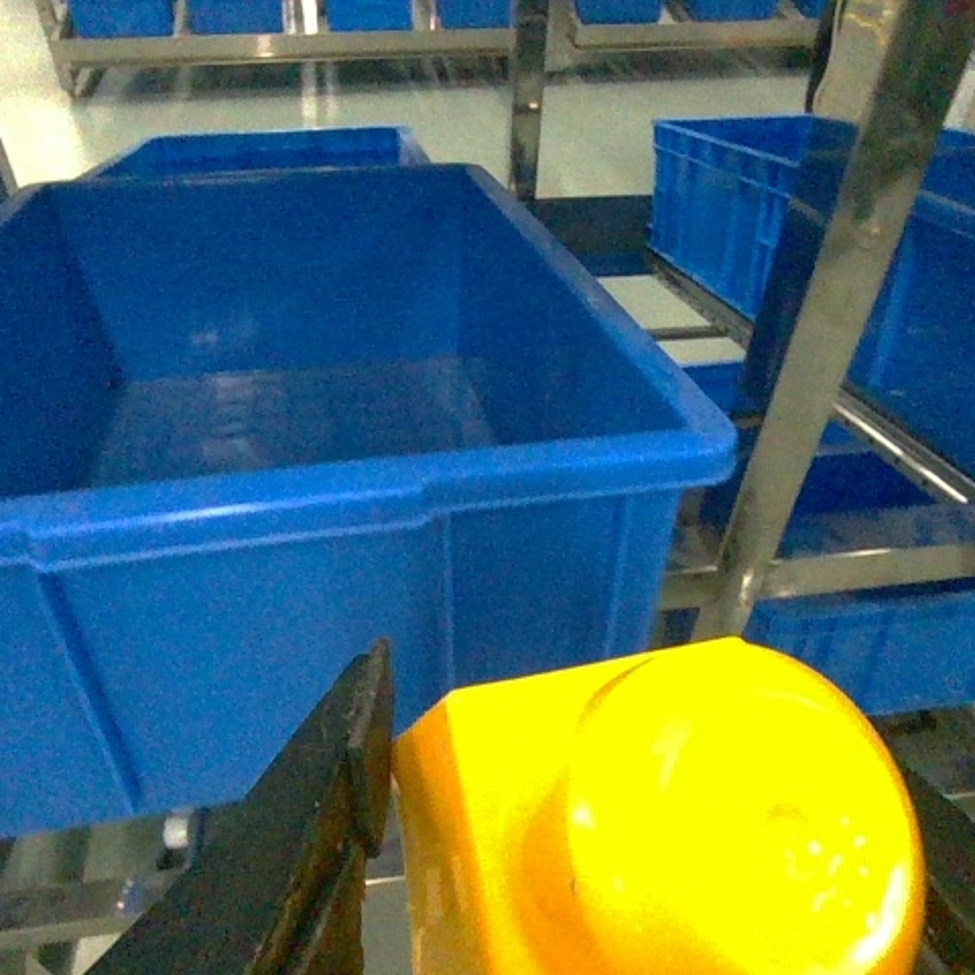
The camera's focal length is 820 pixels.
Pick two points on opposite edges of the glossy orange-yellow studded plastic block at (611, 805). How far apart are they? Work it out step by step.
True span: about 5.1 cm
Endpoints: (401, 805), (913, 805)
Span in pixels = 913 - 401 = 512 px
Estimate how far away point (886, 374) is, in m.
0.68
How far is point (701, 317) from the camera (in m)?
1.04
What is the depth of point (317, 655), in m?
0.31
